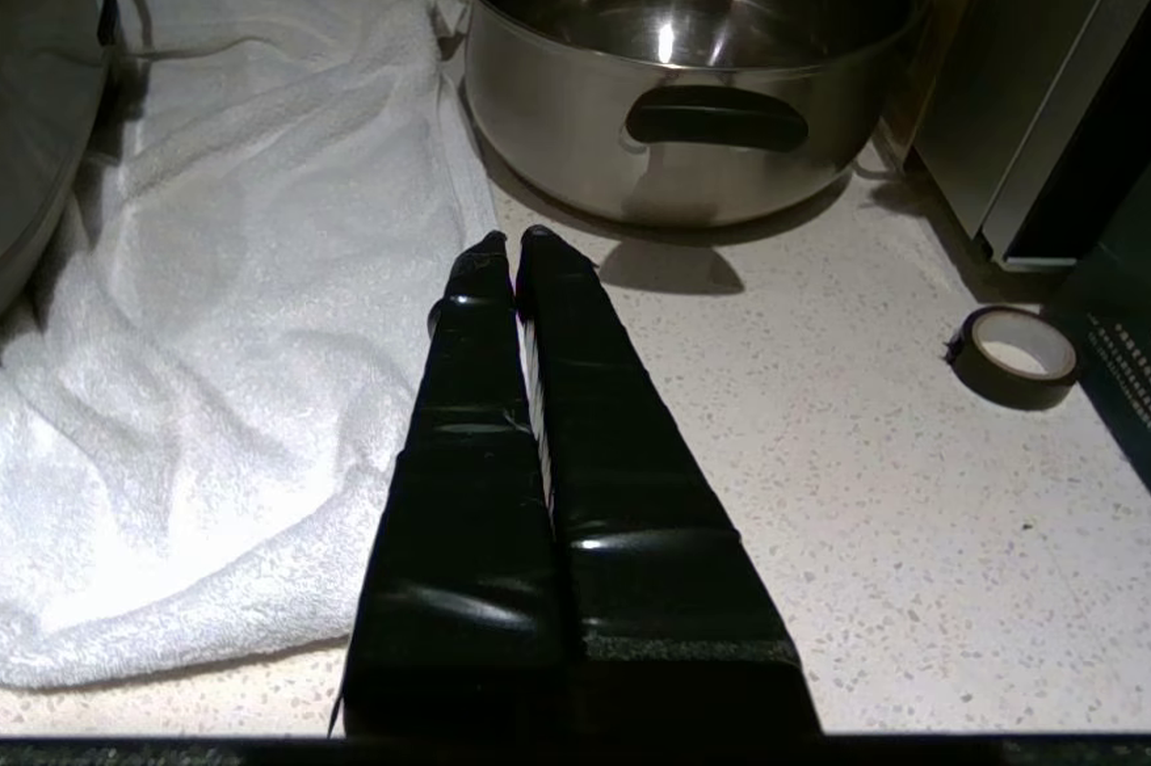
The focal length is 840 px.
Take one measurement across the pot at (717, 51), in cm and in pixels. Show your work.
Real span ≈ 21.6 cm
Edges: (467, 51), (897, 51)
Span in the image = 897 − 467 = 430 px
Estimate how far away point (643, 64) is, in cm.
38.2
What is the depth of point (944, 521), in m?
0.35
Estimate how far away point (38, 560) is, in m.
0.33
